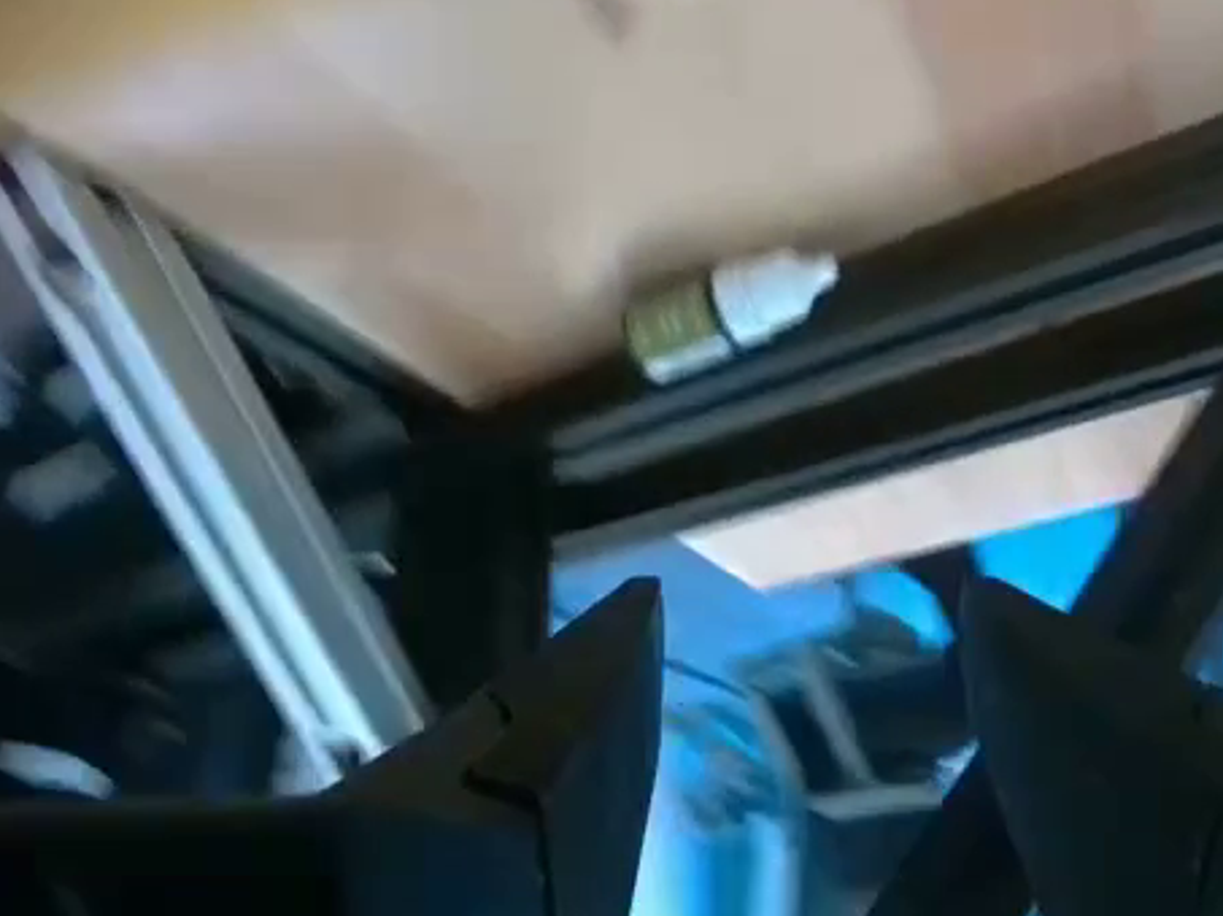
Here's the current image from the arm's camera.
The white cap is roughly 16 millimetres across.
The scene depth at the bottle is 194 millimetres.
From the lens, the white cap is about 191 millimetres away.
The length of the white cap is about 27 millimetres.
The actual length of the bottle is close to 50 millimetres.
The estimated width of the bottle is 18 millimetres.
